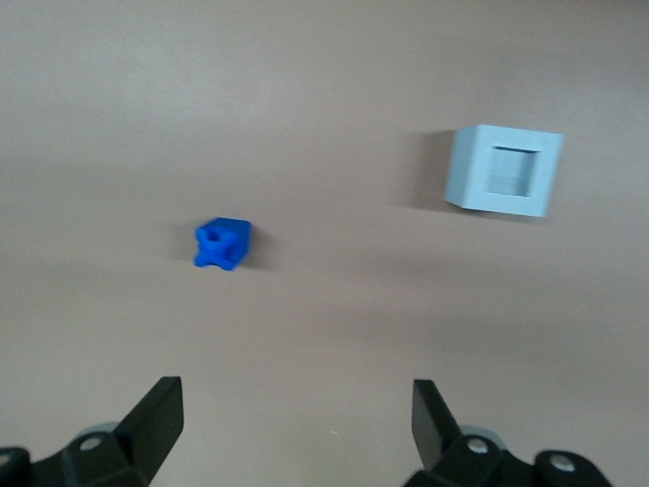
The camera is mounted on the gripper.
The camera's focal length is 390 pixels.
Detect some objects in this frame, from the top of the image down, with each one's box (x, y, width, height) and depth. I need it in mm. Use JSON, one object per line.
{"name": "blue plastic block", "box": [445, 125, 118, 91], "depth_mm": 433}
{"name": "blue plastic block", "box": [194, 217, 57, 54], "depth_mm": 431}

